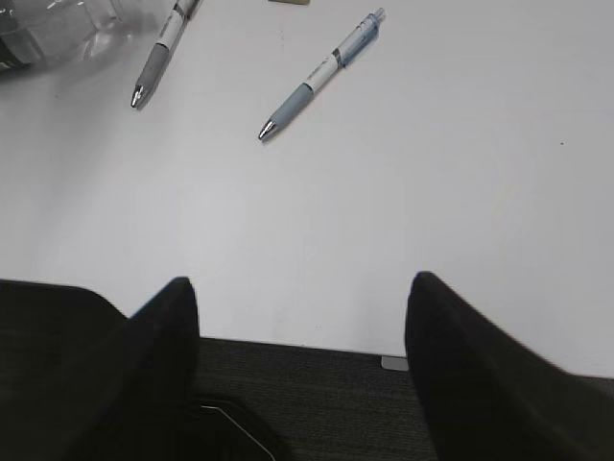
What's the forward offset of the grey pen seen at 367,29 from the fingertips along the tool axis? 0.288 m
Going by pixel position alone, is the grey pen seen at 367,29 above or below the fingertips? Above
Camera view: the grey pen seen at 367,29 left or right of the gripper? Right
